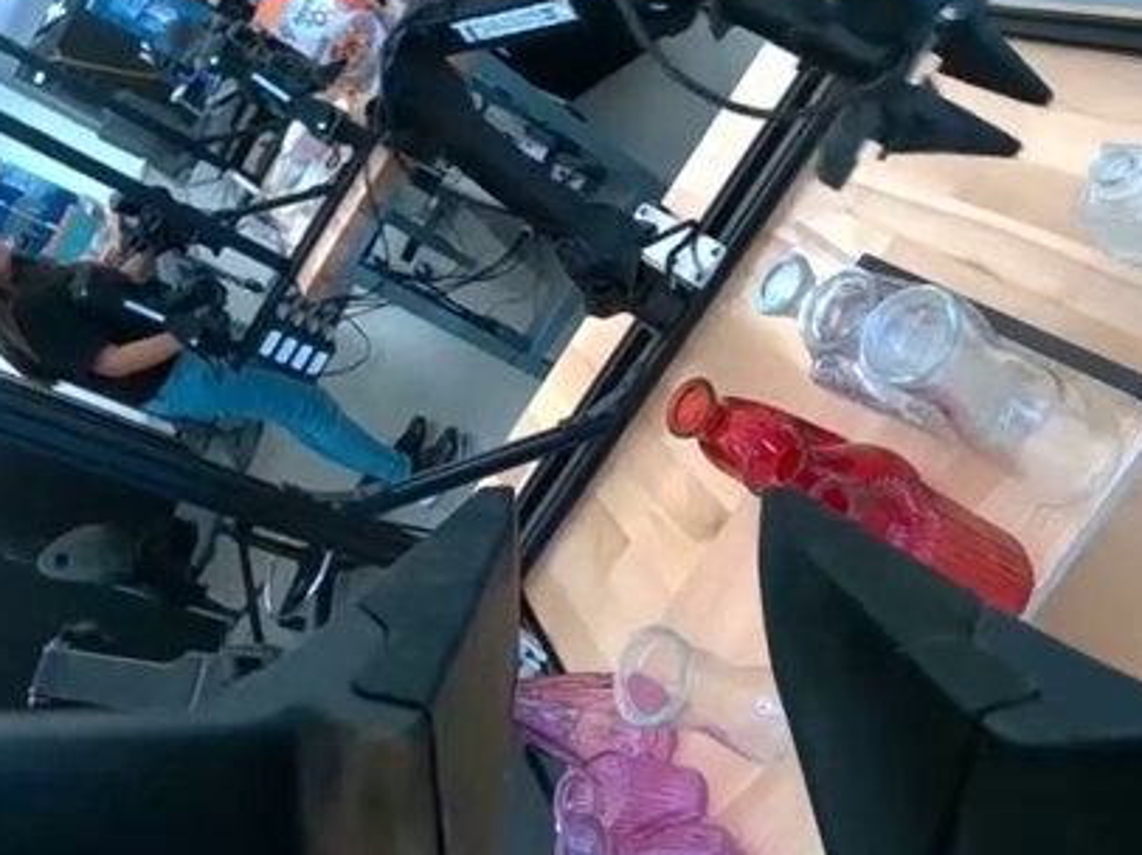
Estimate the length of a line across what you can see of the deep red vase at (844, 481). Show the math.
True size: about 20.5 cm
Endpoints: (670, 399), (1031, 570)
Size in the image = sqrt((1031 - 670)^2 + (570 - 399)^2) = 399 px
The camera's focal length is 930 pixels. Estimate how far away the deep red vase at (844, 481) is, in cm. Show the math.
Depth = focal length * true size / size in the image = 930 * 20.5 / 399 = 47.8 cm
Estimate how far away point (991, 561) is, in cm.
42.4
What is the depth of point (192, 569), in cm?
299.5
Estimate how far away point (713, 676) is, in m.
0.420
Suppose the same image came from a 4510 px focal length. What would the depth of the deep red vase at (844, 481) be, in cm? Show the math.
Depth = focal length * true size / size in the image = 4510 * 20.5 / 399 = 231.7 cm
